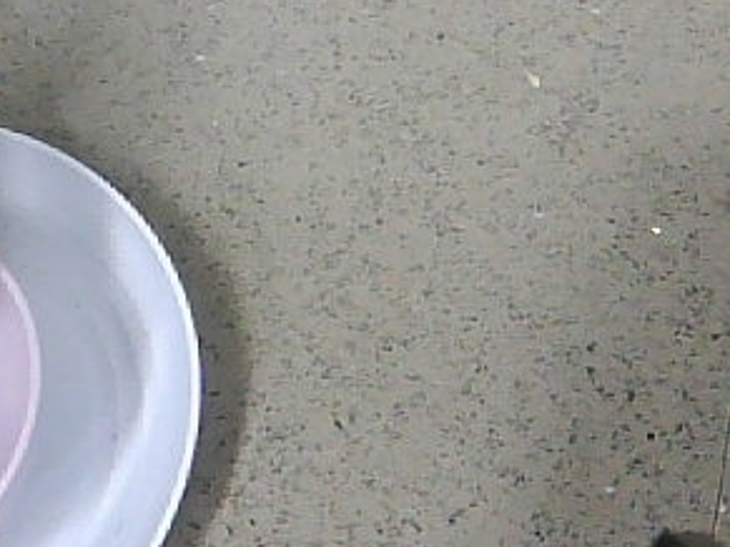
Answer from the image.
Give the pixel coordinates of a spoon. I don't see a spoon.
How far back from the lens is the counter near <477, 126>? 0.472 meters
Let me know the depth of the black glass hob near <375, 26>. This photo doesn't show any black glass hob.
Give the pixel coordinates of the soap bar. I don't see any soap bar in this image.
